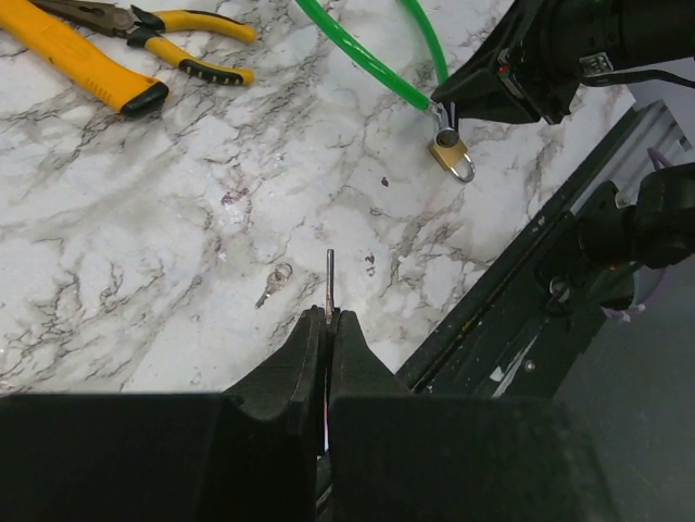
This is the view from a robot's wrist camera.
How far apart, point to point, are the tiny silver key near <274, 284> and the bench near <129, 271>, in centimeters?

10.8cm.

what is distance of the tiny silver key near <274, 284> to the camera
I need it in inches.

13.8in.

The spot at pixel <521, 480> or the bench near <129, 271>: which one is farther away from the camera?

The bench near <129, 271>.

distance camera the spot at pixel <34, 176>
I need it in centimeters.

29.2cm.

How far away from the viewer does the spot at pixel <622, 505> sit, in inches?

18.8in.

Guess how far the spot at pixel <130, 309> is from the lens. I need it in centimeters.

30.4cm.

